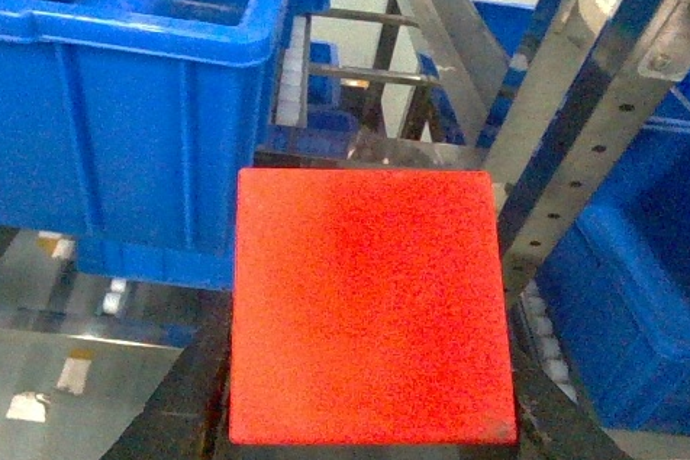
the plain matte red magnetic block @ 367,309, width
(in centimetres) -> about 3.4 cm
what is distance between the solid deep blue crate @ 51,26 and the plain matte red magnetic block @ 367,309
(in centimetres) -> about 25.4 cm
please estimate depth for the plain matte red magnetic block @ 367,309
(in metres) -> about 0.073 m
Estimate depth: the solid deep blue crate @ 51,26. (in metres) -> about 0.274 m
